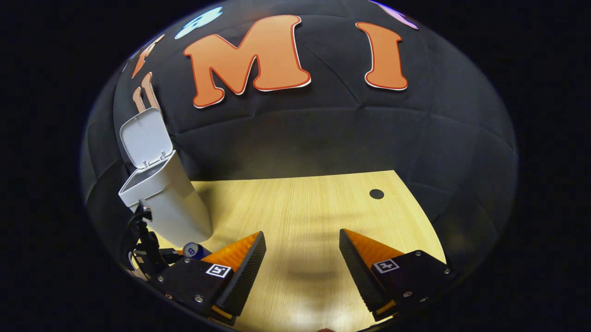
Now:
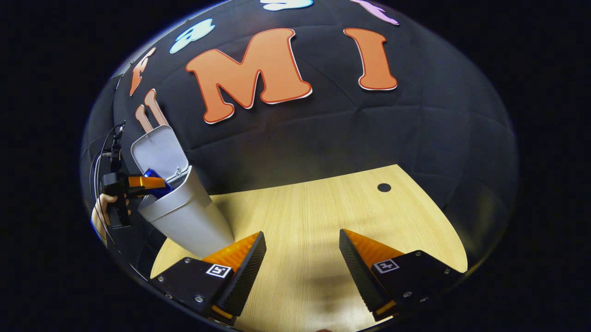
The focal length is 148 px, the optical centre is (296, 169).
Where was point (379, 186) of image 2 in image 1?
[372, 192]
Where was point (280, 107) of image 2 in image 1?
[273, 96]
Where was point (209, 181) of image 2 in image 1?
[194, 167]
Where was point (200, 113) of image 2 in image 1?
[190, 96]
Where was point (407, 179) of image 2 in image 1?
[402, 187]
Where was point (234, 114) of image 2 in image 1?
[224, 99]
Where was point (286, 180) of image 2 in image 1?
[273, 173]
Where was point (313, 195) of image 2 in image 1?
[299, 193]
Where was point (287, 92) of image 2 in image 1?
[283, 80]
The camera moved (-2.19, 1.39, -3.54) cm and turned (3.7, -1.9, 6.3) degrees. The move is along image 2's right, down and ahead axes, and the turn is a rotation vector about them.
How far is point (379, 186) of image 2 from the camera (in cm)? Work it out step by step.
Match in image 1: (372, 192)
Lens distortion: too large to triangulate
Estimated depth ~ 44.1 cm
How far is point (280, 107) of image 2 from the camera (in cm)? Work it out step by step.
Match in image 1: (273, 96)
Lens distortion: too large to triangulate
Estimated depth ~ 38.7 cm
